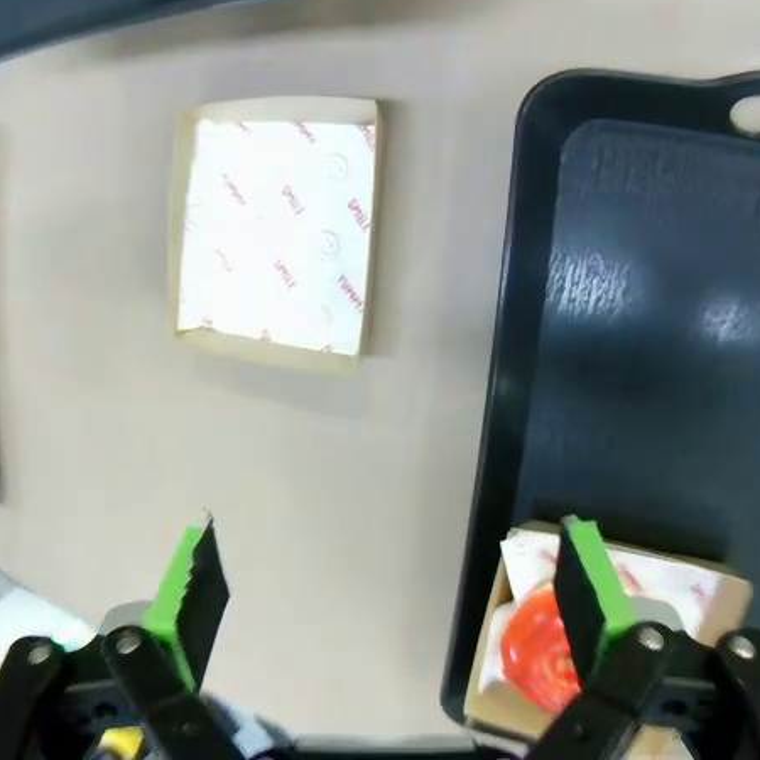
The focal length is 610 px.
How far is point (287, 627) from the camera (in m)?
0.425
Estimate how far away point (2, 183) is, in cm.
45.3
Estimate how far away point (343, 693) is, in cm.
42.0
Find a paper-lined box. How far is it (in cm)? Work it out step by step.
Pixel: (276, 178)
Edges: (265, 360), (280, 98)
Size in pixels = √((280 − 265)² + (360 − 98)²) = 262 px
Physical size ≈ 15.7 cm
Distance = focal length × physical size ÷ size in pixels = 610 × 15.7 ÷ 262 = 36.6 cm
